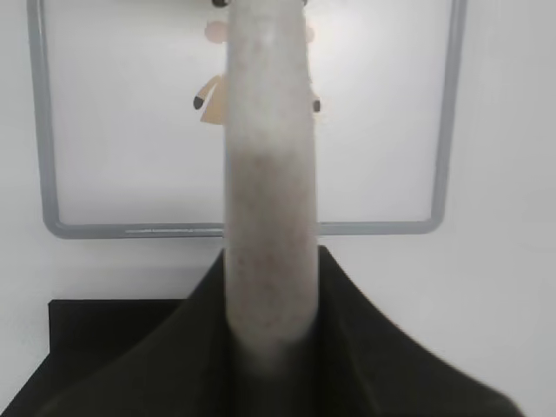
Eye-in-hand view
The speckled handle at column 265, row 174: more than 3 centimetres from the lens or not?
yes
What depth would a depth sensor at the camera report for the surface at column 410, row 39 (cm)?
It's about 22.4 centimetres away.
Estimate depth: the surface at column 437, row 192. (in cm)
It's about 23.9 centimetres away.
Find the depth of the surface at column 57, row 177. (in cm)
Looks like 22.7 centimetres.
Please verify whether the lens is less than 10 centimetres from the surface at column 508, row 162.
no
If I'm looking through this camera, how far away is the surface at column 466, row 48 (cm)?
22.9 centimetres from the camera.
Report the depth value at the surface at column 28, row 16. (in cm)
Roughly 21.5 centimetres from the viewpoint.
